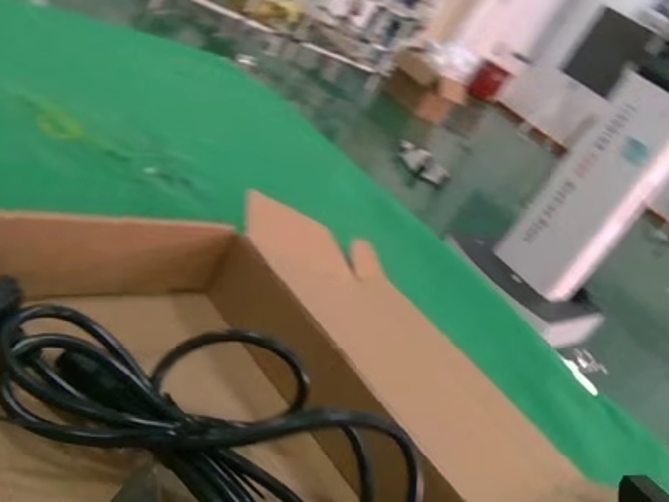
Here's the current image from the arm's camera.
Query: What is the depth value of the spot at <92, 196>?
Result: 0.474 metres
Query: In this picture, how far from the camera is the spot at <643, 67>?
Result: 2.185 metres
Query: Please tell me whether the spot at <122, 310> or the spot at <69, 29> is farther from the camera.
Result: the spot at <69, 29>
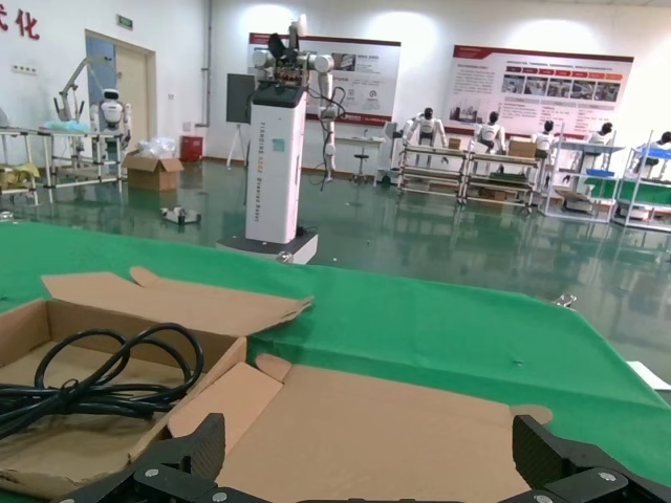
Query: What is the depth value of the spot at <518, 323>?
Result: 0.637 metres
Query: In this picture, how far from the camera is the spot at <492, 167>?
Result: 5.820 metres
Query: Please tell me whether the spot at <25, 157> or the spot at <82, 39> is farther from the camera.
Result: the spot at <82, 39>
